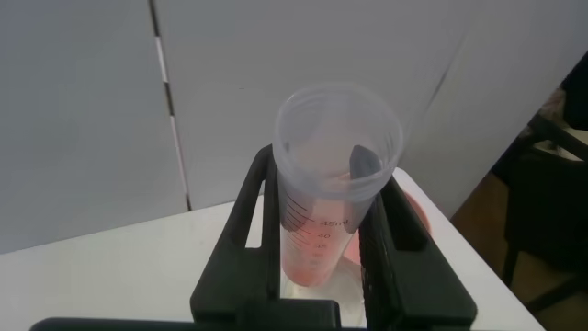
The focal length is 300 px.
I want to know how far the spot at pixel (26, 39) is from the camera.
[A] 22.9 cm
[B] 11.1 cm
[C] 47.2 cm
[A]
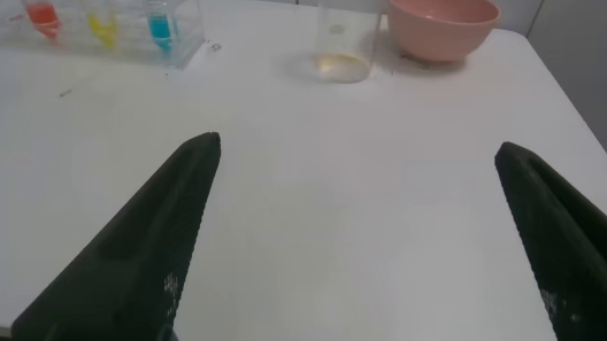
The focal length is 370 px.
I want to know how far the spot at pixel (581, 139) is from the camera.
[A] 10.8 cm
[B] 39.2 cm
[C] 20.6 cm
[B]
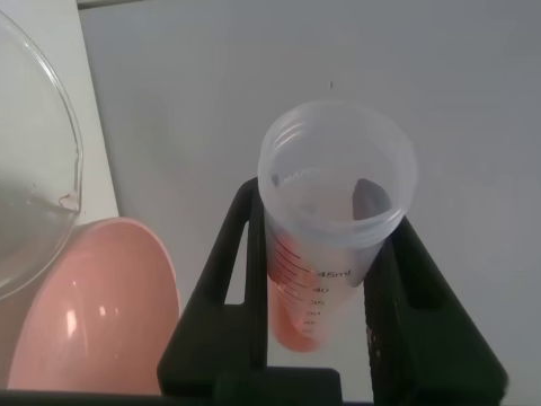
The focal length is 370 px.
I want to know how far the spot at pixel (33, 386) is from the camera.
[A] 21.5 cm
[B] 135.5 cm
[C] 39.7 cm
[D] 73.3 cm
[A]
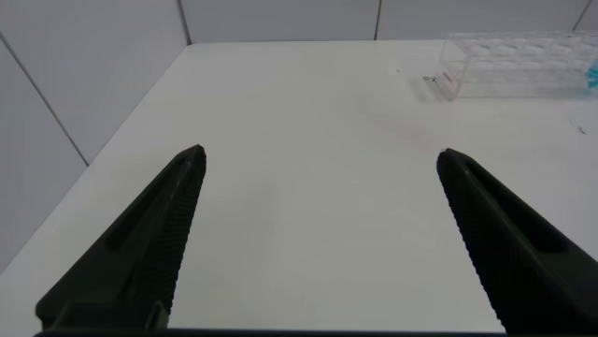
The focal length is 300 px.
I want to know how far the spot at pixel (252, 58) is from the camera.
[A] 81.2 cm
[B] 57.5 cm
[B]
